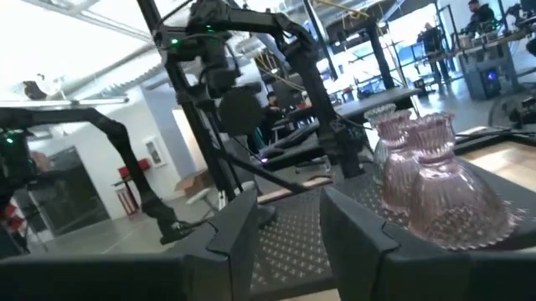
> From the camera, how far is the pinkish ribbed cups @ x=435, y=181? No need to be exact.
About 0.20 m from the camera.
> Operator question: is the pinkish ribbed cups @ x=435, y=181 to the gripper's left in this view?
No.
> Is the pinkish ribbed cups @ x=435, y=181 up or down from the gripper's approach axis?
Go down.
